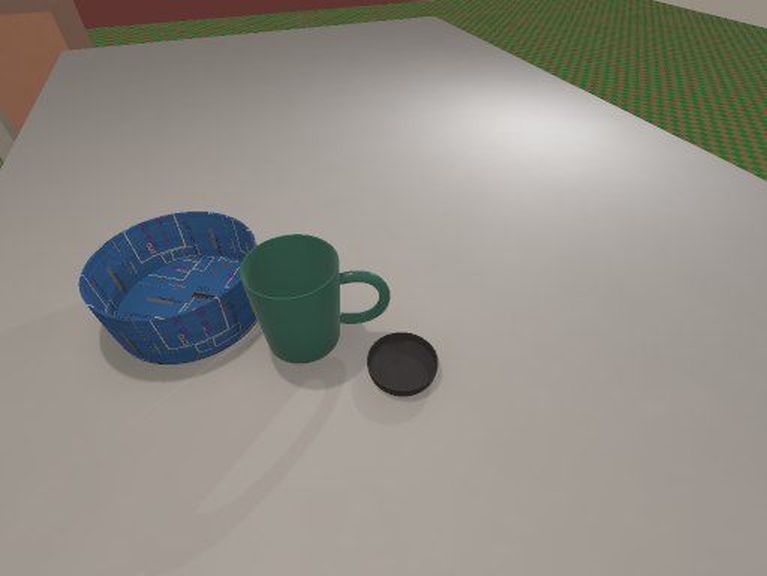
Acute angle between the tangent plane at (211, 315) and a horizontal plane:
88 degrees
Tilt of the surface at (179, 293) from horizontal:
0 degrees
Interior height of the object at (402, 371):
0.9cm
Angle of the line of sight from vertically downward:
45 degrees
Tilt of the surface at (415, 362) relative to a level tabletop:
0 degrees
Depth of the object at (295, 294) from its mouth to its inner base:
8.5cm
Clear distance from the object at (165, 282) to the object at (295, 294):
0.9cm
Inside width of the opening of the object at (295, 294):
7.6cm
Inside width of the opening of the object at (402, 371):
6.0cm
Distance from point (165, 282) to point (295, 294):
14.5cm
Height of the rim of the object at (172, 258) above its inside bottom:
5.5cm
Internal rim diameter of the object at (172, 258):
14.4cm
